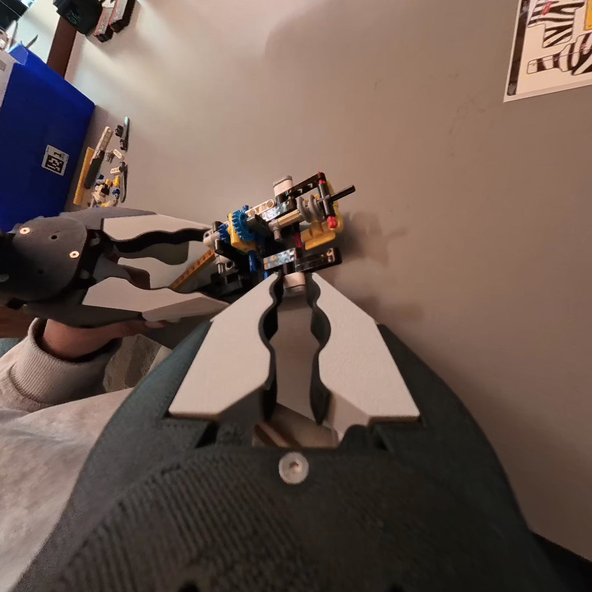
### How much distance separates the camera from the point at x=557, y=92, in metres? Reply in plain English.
That's 0.142 meters.

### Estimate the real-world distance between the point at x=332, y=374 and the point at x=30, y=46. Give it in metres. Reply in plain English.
I'd say 1.176 meters.

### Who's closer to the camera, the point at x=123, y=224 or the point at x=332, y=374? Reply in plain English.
The point at x=332, y=374, it seems.

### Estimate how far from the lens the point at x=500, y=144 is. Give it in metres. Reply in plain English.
It's roughly 0.152 meters from the lens.

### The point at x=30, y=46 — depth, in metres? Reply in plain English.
0.673 meters or so.

